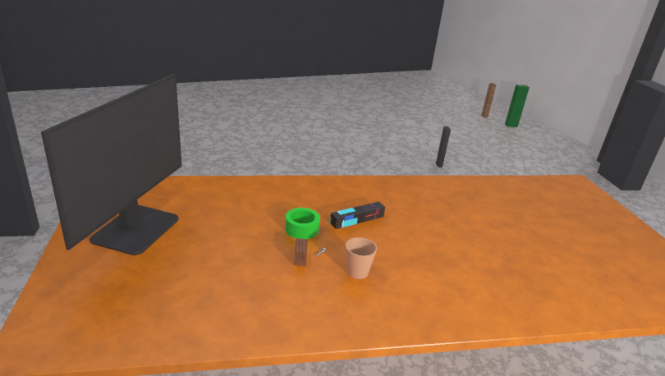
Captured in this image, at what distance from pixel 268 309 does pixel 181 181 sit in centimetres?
71.6

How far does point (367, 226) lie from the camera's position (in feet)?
5.22

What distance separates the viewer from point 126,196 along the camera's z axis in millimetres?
1377

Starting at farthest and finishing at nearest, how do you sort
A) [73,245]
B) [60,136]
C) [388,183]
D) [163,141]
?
[388,183] → [163,141] → [73,245] → [60,136]

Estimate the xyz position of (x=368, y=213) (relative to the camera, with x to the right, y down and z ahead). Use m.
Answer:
(0.118, 0.085, 1.606)

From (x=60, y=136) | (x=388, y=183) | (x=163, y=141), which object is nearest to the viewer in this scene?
(x=60, y=136)

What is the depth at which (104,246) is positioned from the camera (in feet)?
4.50

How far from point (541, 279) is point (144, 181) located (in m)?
1.20

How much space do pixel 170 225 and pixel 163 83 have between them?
1.385ft

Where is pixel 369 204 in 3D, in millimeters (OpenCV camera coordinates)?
(125, 56, 1634)

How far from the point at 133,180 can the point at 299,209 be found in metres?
0.50

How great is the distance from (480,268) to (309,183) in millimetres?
685

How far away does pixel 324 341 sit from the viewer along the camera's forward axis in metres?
1.15

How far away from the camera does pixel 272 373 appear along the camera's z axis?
1.81 meters

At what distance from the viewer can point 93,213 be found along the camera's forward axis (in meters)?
1.26

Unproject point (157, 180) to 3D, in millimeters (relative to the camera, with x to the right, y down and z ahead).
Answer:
(-539, -24, 1506)

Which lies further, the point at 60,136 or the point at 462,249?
the point at 462,249

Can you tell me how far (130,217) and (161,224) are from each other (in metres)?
0.09

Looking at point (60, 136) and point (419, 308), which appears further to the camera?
point (419, 308)

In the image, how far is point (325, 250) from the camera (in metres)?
1.45

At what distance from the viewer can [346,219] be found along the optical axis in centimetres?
156.5

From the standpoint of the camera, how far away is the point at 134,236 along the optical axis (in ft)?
4.65
